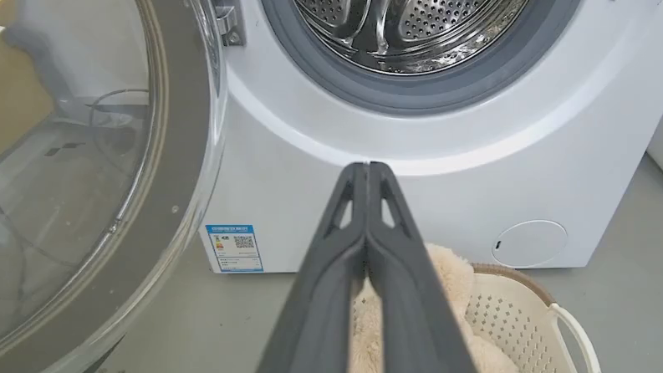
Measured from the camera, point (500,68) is 440 millimeters away.
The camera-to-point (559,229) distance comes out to 577 millimeters.
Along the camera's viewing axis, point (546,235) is 588 millimeters out.
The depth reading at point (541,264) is 635 millimeters.
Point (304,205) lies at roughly 574 millimeters from the camera.
